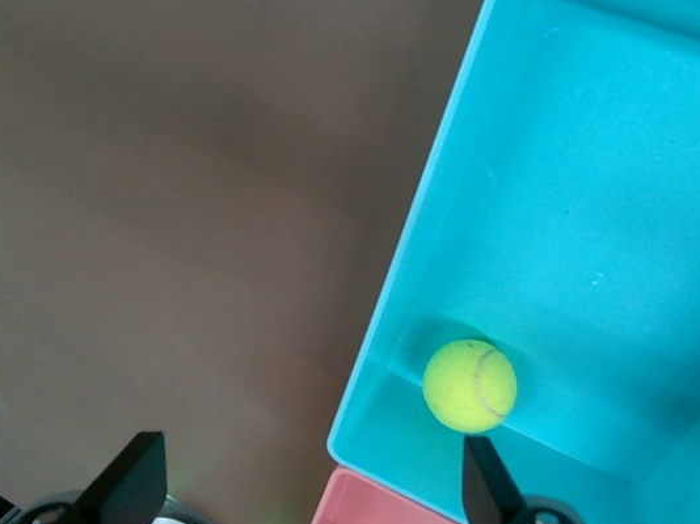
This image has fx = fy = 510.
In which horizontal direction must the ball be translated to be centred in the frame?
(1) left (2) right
(1)
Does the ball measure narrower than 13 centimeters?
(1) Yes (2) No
(1)
